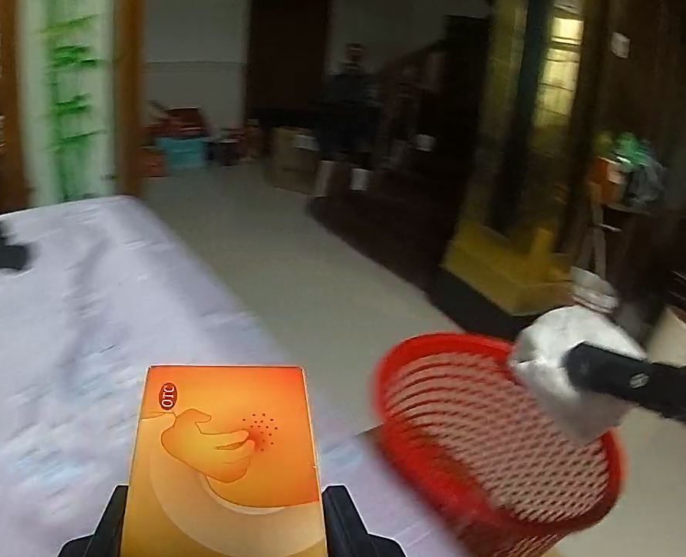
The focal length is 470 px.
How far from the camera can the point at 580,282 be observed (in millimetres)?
2054

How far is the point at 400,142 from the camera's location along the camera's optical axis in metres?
3.354

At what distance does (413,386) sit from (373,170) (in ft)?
10.053

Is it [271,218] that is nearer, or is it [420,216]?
[420,216]

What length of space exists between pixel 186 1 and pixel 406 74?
2294mm

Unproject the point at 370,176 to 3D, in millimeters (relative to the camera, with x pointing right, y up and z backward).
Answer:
(212, 728, -3315)

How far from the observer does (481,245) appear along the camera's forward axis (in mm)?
2031

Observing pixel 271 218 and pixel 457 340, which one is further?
pixel 271 218

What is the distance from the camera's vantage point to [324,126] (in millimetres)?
3040

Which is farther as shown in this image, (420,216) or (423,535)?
(420,216)

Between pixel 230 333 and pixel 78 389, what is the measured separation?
0.138 metres

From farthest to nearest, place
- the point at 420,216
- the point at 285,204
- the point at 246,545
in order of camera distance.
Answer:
1. the point at 285,204
2. the point at 420,216
3. the point at 246,545

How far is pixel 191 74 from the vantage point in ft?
13.375

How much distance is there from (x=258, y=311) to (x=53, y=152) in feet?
3.874

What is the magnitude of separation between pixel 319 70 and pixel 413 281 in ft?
10.623

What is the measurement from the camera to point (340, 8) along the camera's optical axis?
456.7 centimetres

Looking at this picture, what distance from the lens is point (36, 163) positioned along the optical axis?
0.902 m

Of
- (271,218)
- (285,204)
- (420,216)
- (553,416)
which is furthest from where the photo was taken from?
(285,204)

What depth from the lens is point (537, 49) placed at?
1606 mm

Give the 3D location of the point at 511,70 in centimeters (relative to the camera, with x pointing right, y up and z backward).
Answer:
(72.3, 86.8, -172.6)

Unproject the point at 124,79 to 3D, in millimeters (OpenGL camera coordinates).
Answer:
(-413, 432, -839)

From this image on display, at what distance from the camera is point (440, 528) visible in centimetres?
24.5

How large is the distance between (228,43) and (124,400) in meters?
4.646
